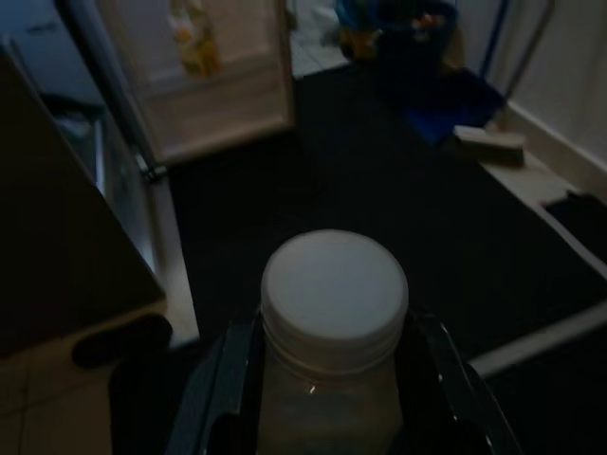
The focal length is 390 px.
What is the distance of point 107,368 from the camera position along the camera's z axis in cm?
90.0

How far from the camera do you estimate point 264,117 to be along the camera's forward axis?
135.4cm

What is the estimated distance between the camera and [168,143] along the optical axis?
126.8cm

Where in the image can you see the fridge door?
(219, 85)

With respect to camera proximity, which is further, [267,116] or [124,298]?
[267,116]

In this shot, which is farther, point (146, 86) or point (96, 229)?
point (146, 86)

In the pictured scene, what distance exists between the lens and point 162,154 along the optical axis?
1.28 m

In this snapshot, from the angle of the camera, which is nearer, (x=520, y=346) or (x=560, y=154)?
(x=520, y=346)

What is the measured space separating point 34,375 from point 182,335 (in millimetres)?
347

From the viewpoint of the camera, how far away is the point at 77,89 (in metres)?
1.02

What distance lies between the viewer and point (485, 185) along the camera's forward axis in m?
1.23

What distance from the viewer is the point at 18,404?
866 millimetres

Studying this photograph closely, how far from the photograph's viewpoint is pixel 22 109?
0.59 metres

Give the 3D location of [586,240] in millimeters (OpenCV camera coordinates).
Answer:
(763, 38, 1048)

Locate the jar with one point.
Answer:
[332,332]

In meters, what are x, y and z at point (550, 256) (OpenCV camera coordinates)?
(0.649, 0.080, 1.024)

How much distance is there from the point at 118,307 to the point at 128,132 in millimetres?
550

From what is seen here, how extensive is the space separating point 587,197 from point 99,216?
131.4cm

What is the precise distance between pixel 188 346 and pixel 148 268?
20.8 centimetres
